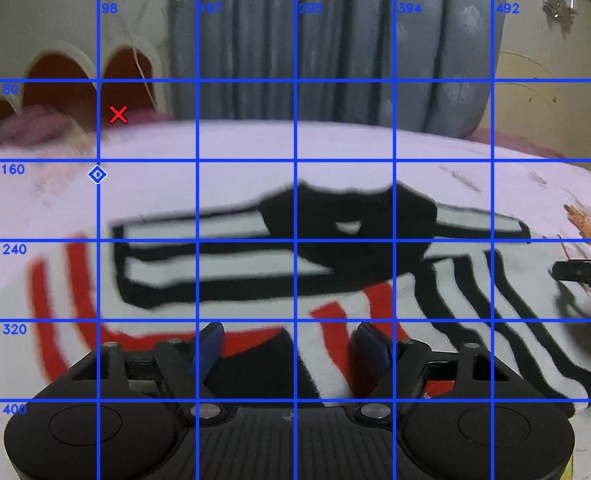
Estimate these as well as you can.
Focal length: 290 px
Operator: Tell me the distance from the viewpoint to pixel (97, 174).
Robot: I'd say 260 mm.
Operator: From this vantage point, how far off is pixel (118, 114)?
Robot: It's 1204 mm away.
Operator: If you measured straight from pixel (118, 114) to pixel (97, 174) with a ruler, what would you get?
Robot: I'd say 1319 mm.
